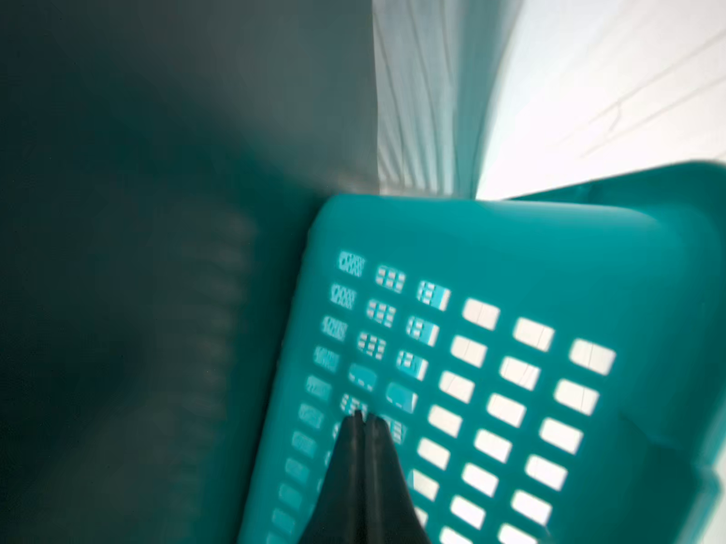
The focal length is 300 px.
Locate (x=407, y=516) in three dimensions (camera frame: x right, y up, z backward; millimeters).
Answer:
(9, -46, -62)

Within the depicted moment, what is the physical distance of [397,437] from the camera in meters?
0.096

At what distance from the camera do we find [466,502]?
0.293 ft

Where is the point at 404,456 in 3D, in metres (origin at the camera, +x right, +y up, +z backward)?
(0.013, -0.054, -0.096)

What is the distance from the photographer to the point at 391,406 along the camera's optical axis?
97mm

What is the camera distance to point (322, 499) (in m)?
0.067

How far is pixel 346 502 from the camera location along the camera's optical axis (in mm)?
65

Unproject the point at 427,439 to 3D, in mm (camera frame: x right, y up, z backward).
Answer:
(20, -48, -93)

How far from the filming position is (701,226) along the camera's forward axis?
0.234 feet

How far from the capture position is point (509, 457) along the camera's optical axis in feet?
0.277

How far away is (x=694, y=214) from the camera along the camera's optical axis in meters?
0.072

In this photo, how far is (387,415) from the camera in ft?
0.320
